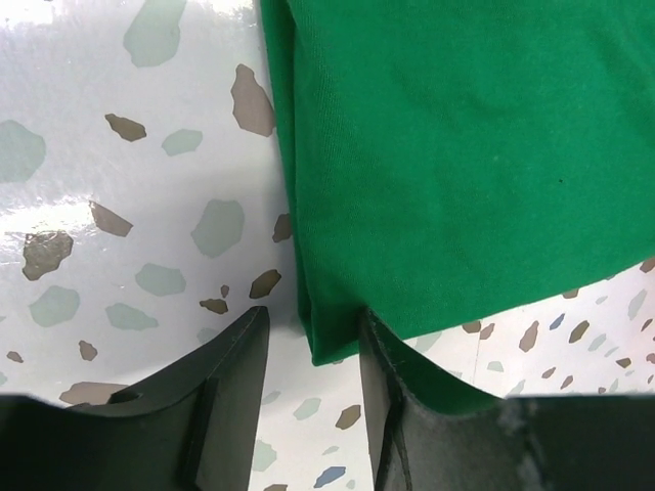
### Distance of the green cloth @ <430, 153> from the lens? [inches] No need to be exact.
5 inches

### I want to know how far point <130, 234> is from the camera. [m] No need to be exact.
0.12 meters

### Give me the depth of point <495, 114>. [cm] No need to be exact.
13 centimeters

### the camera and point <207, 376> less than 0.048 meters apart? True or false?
false

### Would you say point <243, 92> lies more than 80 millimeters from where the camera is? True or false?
true

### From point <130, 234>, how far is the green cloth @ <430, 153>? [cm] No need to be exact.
10 centimeters

